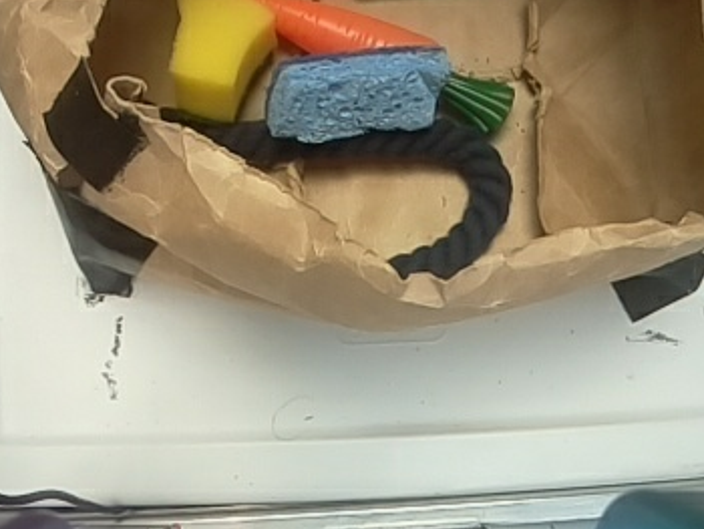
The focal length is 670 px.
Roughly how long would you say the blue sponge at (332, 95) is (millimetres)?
68
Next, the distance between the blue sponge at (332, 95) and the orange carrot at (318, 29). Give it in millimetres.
47
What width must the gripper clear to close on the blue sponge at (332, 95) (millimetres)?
30
